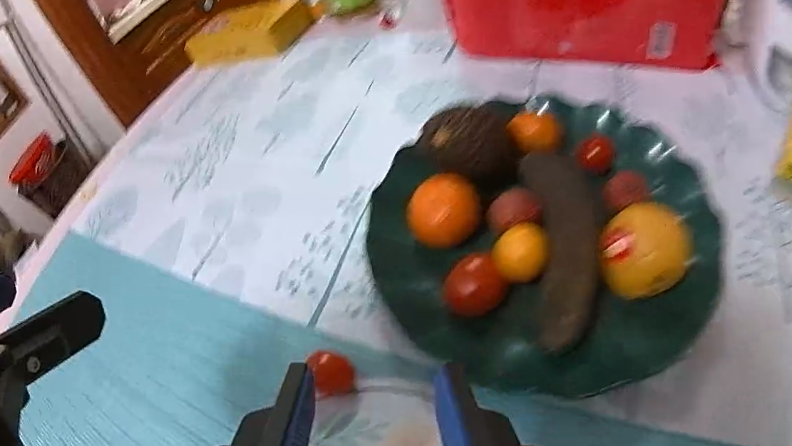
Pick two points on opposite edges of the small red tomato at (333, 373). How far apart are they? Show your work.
Real size ≈ 2.8 cm
Opposite edges: (326, 350), (340, 396)
Apparent size = √((340 − 326)² + (396 − 350)²) = 48 px
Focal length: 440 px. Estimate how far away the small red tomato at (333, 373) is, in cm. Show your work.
Distance from the camera = focal length × real size / apparent size = 440 × 2.8 / 48 = 25.7 cm
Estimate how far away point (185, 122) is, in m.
0.510
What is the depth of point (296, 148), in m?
0.404
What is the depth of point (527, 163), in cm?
27.9
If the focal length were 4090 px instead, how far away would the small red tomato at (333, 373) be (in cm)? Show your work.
Distance from the camera = focal length × real size / apparent size = 4090 × 2.8 / 48 = 238.6 cm
